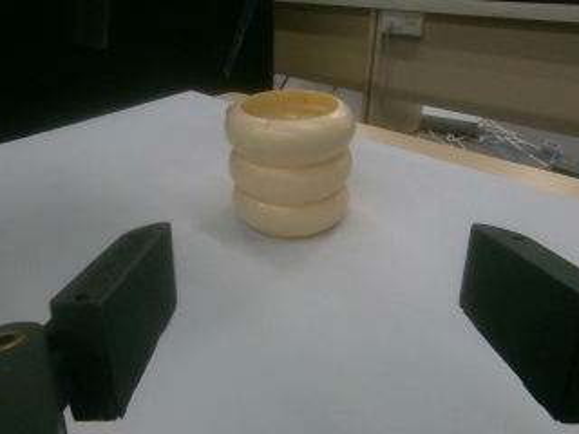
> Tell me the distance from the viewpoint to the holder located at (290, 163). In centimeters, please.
Depth: 28.6 cm.
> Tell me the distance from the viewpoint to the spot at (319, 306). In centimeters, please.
Depth: 26.7 cm.
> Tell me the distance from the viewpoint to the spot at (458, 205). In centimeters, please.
Depth: 37.2 cm.
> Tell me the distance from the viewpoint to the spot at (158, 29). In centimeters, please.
Depth: 66.5 cm.
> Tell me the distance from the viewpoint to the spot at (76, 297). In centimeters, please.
Depth: 6.3 cm.
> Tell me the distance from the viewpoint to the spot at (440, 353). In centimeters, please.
Depth: 23.4 cm.
